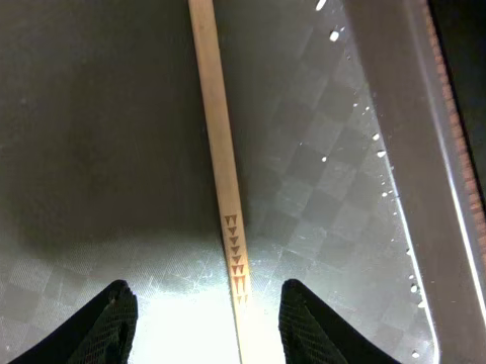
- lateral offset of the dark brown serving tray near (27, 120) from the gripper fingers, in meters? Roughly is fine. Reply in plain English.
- The sideways correction needed to align the end effector with the dark brown serving tray near (27, 120) is 0.06 meters left.
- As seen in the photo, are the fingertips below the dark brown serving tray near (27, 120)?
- Yes.
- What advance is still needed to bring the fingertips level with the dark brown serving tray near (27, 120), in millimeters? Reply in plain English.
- The forward distance from the fingertips along the approach axis to the dark brown serving tray near (27, 120) is 36 millimeters.
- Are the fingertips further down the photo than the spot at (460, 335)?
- No.
